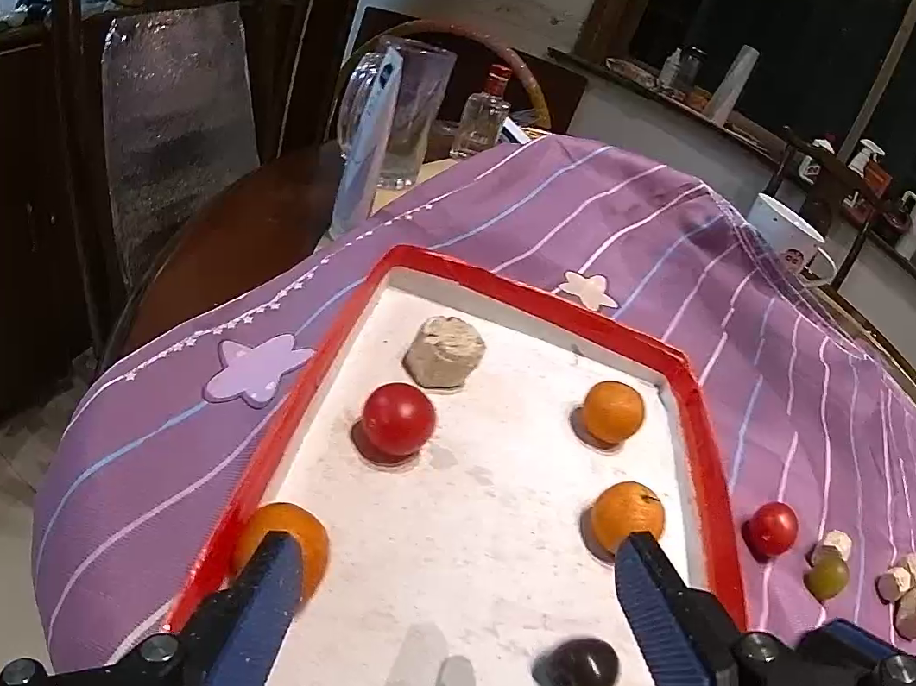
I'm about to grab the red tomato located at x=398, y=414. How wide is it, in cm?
3.1 cm, roughly.
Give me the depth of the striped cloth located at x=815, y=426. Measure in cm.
38.2 cm, roughly.
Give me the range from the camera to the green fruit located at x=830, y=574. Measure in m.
Close to 0.240 m.
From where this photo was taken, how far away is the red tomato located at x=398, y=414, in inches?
8.6 in or so.
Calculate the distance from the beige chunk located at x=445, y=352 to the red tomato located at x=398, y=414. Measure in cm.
That's roughly 5.0 cm.
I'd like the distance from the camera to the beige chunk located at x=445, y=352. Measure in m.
Depth: 0.256 m.
